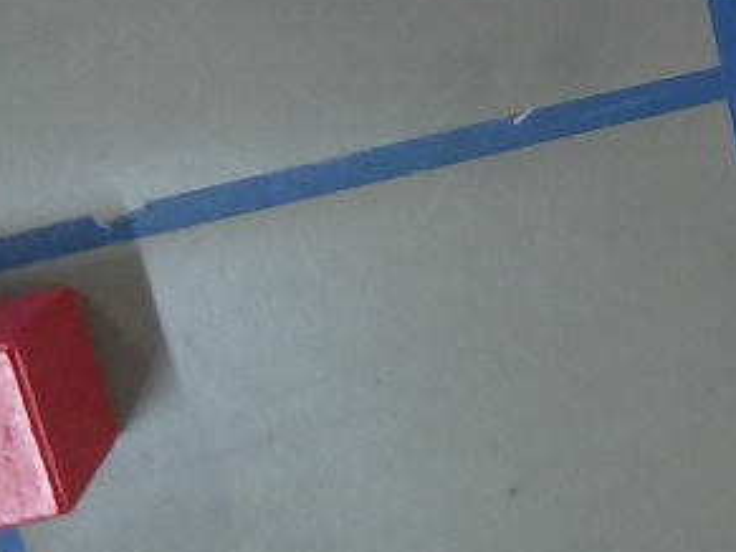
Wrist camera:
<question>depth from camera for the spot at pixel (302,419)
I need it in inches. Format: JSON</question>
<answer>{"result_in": 14.4}</answer>
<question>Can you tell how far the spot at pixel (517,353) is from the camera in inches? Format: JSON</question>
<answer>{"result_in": 13.9}</answer>
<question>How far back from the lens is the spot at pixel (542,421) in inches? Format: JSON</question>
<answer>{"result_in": 14.2}</answer>
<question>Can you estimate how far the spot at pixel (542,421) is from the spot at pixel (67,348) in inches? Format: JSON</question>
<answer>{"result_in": 5.5}</answer>
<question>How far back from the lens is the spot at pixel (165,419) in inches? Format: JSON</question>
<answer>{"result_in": 14.5}</answer>
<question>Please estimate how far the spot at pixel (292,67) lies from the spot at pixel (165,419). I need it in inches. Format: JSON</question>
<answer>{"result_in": 4.5}</answer>
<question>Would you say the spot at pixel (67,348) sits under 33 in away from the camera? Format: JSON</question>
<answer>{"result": true}</answer>
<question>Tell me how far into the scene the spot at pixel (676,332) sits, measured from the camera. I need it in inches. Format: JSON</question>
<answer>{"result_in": 13.7}</answer>
